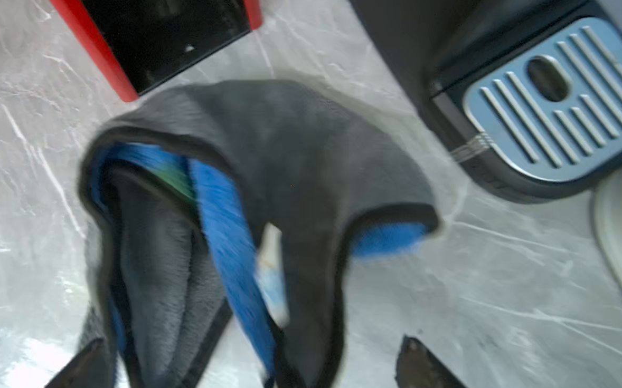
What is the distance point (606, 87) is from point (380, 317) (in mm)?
181

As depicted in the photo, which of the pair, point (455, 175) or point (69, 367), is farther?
point (455, 175)

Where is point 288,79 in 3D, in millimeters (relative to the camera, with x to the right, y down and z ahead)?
(-16, -72, 232)

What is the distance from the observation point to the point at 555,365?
0.749ft

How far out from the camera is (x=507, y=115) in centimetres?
22.4

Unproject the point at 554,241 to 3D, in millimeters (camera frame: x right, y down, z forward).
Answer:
(139, 24, 238)

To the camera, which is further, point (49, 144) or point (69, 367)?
point (49, 144)

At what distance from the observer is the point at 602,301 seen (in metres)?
0.236

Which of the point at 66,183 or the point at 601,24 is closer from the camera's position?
the point at 66,183

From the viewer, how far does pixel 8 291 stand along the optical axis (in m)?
0.195

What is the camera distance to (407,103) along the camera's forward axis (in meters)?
0.240

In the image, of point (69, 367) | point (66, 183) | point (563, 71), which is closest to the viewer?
point (69, 367)

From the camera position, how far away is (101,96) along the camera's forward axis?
21.5 cm

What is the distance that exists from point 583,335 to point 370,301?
11.7 cm

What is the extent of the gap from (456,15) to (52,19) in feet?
0.847

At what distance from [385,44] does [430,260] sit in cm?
12.8

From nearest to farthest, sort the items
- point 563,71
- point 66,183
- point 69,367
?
1. point 69,367
2. point 66,183
3. point 563,71

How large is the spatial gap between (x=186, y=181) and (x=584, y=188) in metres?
0.229

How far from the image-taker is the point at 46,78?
212 mm

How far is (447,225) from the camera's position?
0.762ft

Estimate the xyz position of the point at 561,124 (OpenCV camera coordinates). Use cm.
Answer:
(14.1, -3.9, 22.8)

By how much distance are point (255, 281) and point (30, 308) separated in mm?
157

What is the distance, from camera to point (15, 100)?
20.8 centimetres
